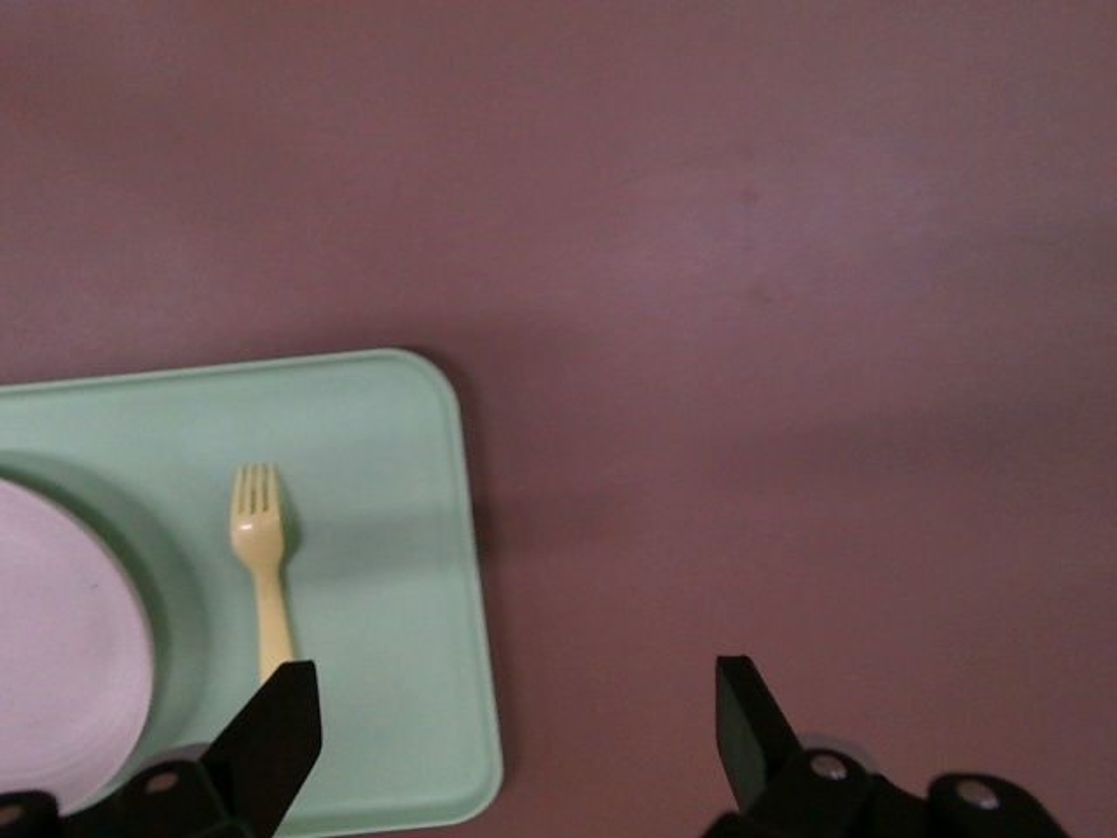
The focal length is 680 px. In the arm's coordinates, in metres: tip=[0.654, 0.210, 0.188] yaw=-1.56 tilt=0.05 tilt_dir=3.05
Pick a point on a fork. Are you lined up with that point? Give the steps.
Fork: pixel (253, 514)
Where the gripper would land: (540, 477)
Gap right in the picture ≈ -0.145 m
Gap up in the picture ≈ -0.015 m
Picture right, in the arm's axes = (cos(yaw), sin(yaw)) = (cos(-1.56), sin(-1.56)) = (0.011, -1.000)
Picture up, in the arm's axes = (-sin(yaw), cos(yaw)) = (1.000, 0.011)
Move = gap right * picture right + gap up * picture up = -0.145 * (0.011, -1.000) + (-0.015) * (1.000, 0.011) = (-0.017, 0.145) m
Target = tip + move = (0.654, 0.210) + (-0.017, 0.145) = (0.637, 0.355) m
Distance to move = sqrt((-0.017)^2 + 0.145^2) = 0.146 m
Lined up (within 0.02 m)? 0.146 >= 0.02, so no
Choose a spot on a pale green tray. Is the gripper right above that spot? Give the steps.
Pale green tray: pixel (142, 453)
Where the gripper would land: (540, 477)
Gap right in the picture ≈ -0.201 m
Gap up in the picture ≈ 0.016 m
Picture right, in the arm's axes = (cos(yaw), sin(yaw)) = (cos(-1.56), sin(-1.56)) = (0.011, -1.000)
Picture up, in the arm's axes = (-sin(yaw), cos(yaw)) = (1.000, 0.011)
Move = gap right * picture right + gap up * picture up = -0.201 * (0.011, -1.000) + 0.016 * (1.000, 0.011) = (0.014, 0.201) m
Target = tip + move = (0.654, 0.210) + (0.014, 0.201) = (0.668, 0.411) m
Distance to move = sqrt(0.014^2 + 0.201^2) = 0.201 m
Lined up (within 0.02 m)? 0.201 >= 0.02, so no
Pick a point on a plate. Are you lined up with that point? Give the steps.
Plate: pixel (75, 638)
Where the gripper would land: (540, 477)
Gap right in the picture ≈ -0.241 m
Gap up in the picture ≈ -0.079 m
Picture right, in the arm's axes = (cos(yaw), sin(yaw)) = (cos(-1.56), sin(-1.56)) = (0.011, -1.000)
Picture up, in the arm's axes = (-sin(yaw), cos(yaw)) = (1.000, 0.011)
Move = gap right * picture right + gap up * picture up = -0.241 * (0.011, -1.000) + (-0.079) * (1.000, 0.011) = (-0.082, 0.240) m
Target = tip + move = (0.654, 0.210) + (-0.082, 0.240) = (0.572, 0.450) m
Distance to move = sqrt((-0.082)^2 + 0.240^2) = 0.254 m
Lined up (within 0.02 m)? 0.254 >= 0.02, so no
